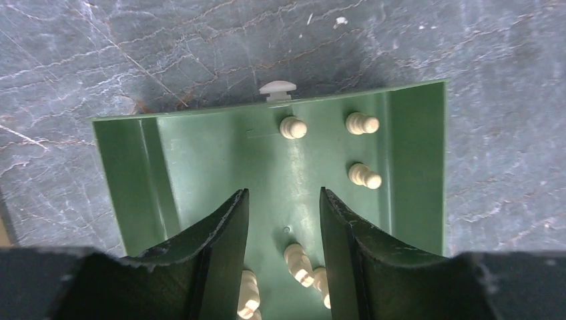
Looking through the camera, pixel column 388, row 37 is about 8.4 inches away.
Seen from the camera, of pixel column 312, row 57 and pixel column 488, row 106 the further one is pixel column 488, row 106.
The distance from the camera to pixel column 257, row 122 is 7.9 inches.
